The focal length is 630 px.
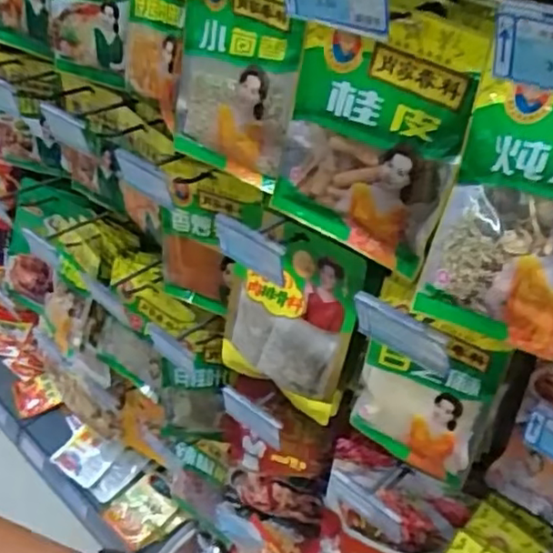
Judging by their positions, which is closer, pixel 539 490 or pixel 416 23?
pixel 416 23

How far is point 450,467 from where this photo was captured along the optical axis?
59.5 centimetres

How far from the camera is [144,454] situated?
50.73 inches

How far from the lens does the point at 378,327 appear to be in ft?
1.630

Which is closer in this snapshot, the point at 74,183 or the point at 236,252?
the point at 236,252

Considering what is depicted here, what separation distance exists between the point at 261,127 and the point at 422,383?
0.902ft

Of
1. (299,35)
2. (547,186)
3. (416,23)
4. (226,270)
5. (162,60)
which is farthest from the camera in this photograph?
(226,270)

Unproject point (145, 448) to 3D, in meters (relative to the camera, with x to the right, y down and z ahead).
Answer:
(-0.261, 0.343, 1.276)

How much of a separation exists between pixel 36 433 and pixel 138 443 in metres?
0.305

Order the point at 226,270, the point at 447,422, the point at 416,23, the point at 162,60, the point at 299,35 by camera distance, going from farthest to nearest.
the point at 226,270 → the point at 162,60 → the point at 447,422 → the point at 299,35 → the point at 416,23

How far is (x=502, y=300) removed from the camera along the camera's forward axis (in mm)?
416

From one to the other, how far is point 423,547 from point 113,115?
65.6 centimetres

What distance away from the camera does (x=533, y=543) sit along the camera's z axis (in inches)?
24.83

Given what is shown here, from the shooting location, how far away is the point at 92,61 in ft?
2.457

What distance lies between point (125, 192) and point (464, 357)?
0.597 meters

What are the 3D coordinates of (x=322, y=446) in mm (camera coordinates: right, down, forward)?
(57, 210, 794)

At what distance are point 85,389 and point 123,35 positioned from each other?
0.717 metres

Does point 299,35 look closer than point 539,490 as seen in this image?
Yes

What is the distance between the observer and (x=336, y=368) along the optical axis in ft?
2.187

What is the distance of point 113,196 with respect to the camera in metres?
0.979

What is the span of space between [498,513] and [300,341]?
26.5 centimetres

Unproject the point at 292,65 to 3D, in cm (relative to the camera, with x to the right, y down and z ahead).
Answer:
(1.3, -17.7, 52.9)

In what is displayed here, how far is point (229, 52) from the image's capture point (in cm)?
55.9
